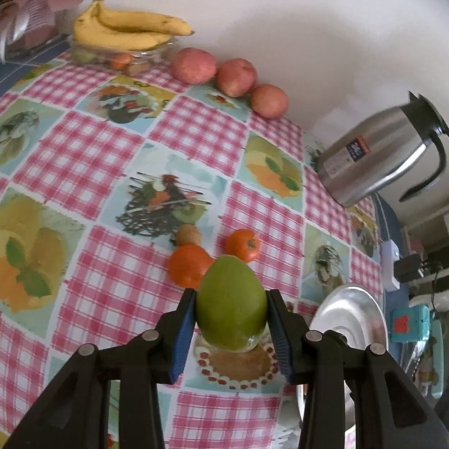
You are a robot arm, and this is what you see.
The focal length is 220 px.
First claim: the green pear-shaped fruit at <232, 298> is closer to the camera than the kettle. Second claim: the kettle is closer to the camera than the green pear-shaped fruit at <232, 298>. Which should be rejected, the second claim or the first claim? The second claim.
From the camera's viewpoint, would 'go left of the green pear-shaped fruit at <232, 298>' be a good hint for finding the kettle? No.
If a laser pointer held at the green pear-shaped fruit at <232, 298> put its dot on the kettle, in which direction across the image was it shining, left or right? Right.
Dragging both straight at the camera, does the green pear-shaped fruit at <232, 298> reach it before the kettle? Yes.
